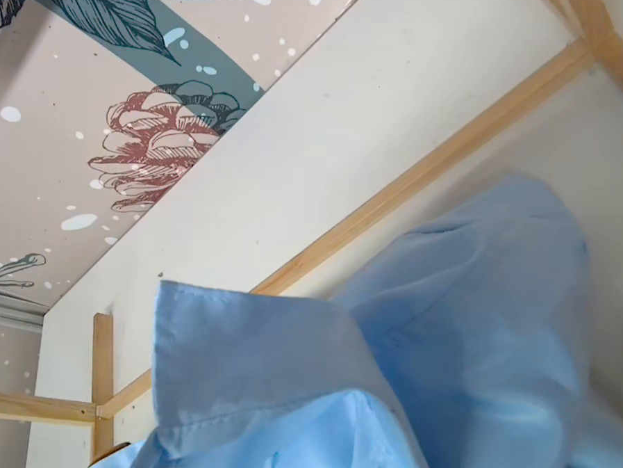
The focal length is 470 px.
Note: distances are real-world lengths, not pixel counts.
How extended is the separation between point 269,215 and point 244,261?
5.1 cm

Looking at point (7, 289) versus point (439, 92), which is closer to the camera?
point (439, 92)

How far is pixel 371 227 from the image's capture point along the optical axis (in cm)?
38.2

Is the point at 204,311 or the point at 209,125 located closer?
the point at 204,311

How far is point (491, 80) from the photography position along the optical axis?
355 millimetres

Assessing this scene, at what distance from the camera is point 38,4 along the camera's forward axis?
47.5 cm

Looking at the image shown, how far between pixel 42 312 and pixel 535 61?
896 millimetres

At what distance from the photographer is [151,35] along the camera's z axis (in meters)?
0.524

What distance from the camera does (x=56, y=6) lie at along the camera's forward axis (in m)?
0.481

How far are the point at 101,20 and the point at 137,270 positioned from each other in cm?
29.5

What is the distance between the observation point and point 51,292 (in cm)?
84.1

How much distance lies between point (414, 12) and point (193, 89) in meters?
0.282

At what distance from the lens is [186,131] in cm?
62.3

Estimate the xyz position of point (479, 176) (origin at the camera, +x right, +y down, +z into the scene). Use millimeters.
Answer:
(112, -35, 335)

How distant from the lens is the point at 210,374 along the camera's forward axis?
5.08 inches

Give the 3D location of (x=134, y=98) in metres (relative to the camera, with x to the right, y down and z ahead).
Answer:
(-0.226, -0.160, 0.578)

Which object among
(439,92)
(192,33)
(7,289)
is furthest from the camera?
(7,289)
